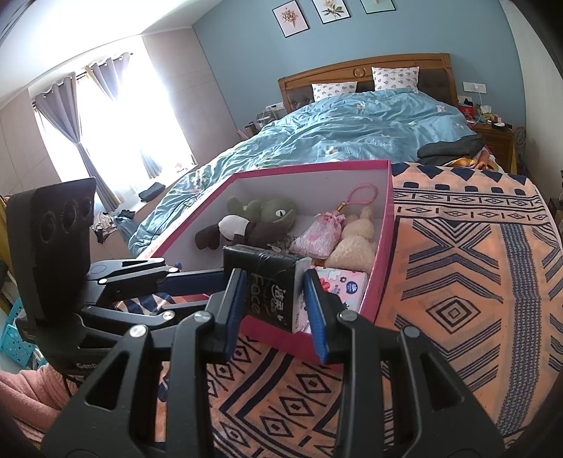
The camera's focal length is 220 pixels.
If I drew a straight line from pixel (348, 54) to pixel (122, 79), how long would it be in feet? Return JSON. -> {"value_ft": 7.8}
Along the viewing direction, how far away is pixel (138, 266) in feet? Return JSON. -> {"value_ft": 0.5}
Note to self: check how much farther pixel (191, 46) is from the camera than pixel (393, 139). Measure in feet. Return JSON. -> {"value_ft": 4.0}
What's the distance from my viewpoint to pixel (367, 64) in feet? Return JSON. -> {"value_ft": 4.5}
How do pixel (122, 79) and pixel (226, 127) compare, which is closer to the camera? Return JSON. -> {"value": "pixel (122, 79)"}
